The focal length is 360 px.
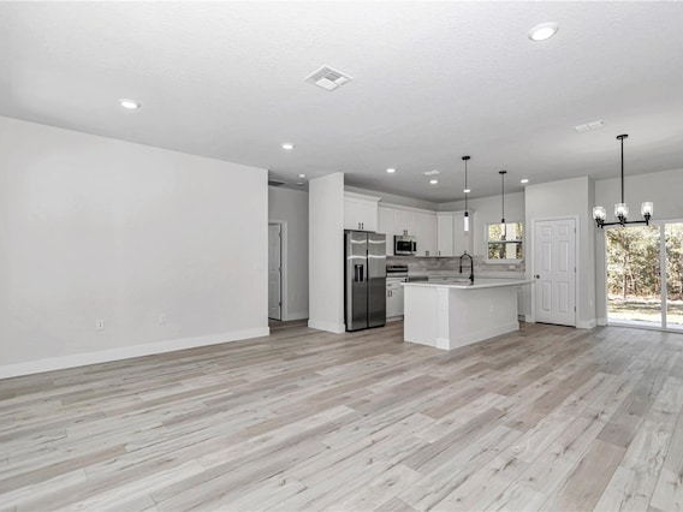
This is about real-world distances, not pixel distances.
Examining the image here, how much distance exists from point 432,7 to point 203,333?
506 cm

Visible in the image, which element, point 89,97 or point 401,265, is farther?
point 401,265

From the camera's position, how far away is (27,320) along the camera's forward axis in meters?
4.23

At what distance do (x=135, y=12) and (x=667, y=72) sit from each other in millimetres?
4029

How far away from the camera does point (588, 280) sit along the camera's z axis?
21.6ft

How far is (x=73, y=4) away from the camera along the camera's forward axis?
225 centimetres

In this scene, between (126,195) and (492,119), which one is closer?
(492,119)

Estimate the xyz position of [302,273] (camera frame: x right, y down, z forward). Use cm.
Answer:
(-85, 39, 804)

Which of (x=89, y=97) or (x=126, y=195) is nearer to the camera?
(x=89, y=97)

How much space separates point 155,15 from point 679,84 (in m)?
4.23

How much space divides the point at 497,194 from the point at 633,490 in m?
7.20

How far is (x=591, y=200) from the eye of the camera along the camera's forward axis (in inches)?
264

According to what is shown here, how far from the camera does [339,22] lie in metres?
2.34

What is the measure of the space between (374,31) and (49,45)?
7.70ft

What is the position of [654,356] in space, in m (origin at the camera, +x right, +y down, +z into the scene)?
(4.20, 1.34, 4.64)

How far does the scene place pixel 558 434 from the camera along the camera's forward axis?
2594 mm

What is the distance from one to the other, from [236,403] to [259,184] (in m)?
3.89

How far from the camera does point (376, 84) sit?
3.16 meters

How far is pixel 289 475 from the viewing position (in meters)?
2.17

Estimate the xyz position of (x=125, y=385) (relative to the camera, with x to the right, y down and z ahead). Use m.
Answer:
(-2.23, 1.34, 3.81)

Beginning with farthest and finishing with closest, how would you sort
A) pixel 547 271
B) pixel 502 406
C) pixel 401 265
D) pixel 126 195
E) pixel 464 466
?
pixel 401 265, pixel 547 271, pixel 126 195, pixel 502 406, pixel 464 466

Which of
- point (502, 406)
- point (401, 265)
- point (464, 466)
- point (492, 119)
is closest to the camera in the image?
point (464, 466)

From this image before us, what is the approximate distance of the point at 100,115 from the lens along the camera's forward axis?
402 cm
